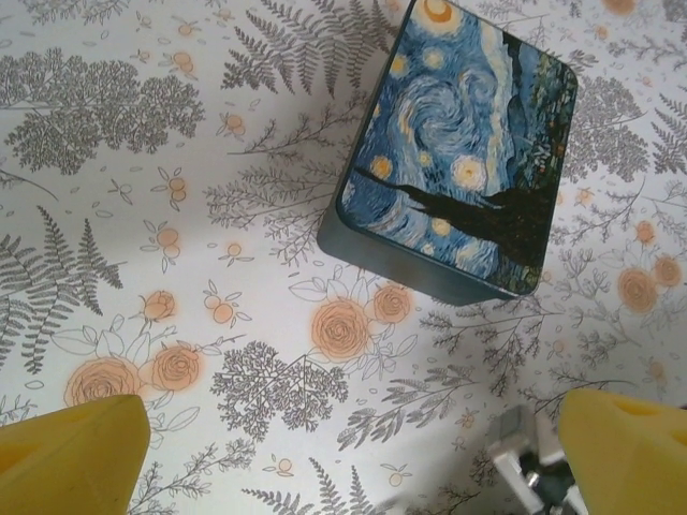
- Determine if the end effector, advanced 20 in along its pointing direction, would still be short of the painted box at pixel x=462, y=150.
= no
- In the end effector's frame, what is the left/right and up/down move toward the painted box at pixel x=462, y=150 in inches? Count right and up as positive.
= (+2.6, +0.8)
